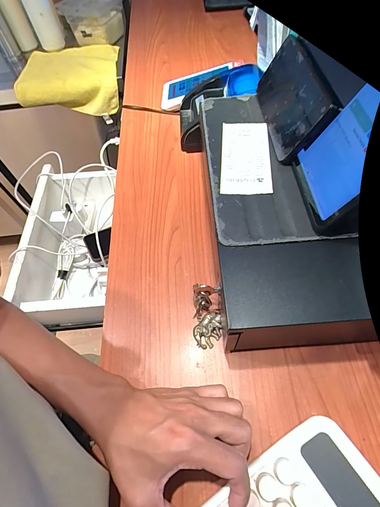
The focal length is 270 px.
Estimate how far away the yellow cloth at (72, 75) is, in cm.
84.3
